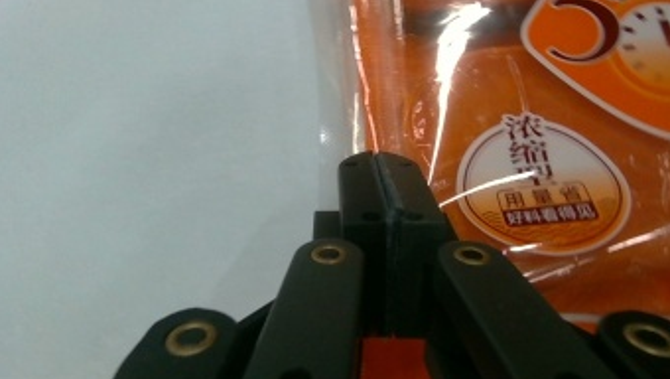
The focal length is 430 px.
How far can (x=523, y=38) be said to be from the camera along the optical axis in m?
0.096

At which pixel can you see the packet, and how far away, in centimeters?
(568, 113), 9.0 centimeters

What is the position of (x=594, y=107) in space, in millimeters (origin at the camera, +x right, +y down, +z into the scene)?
(55, -17, 89)

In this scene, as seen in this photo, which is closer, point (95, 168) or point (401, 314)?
point (401, 314)

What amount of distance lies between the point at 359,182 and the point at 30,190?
0.099 meters

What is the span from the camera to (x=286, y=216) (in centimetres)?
11.9

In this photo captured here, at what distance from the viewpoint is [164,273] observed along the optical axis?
114 millimetres

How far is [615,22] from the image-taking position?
10.4cm

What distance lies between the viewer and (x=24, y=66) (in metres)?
0.146

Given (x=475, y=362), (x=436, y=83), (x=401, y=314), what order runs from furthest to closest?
(x=436, y=83)
(x=401, y=314)
(x=475, y=362)

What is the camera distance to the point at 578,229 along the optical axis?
89 millimetres

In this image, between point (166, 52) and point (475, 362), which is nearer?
point (475, 362)

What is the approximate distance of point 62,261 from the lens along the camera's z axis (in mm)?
116

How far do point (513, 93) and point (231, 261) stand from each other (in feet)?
0.265

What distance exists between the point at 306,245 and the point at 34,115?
11.3 centimetres

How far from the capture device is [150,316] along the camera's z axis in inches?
4.29

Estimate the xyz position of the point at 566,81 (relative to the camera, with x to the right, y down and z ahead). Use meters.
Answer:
(0.050, -0.023, 0.091)
